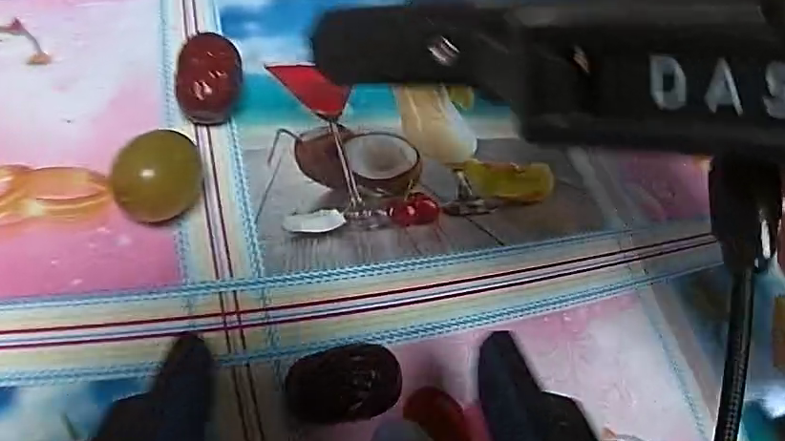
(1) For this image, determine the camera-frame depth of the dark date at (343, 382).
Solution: 5.1 inches
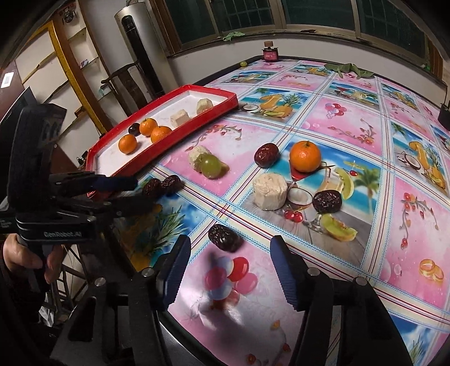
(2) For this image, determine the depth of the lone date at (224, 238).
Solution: 5.2 inches
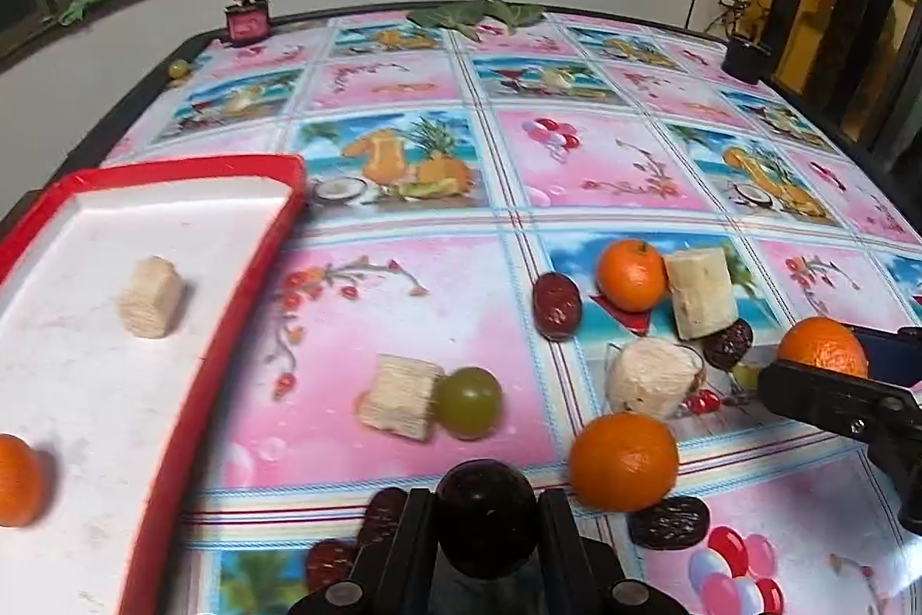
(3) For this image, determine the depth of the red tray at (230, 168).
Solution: 9.0 inches
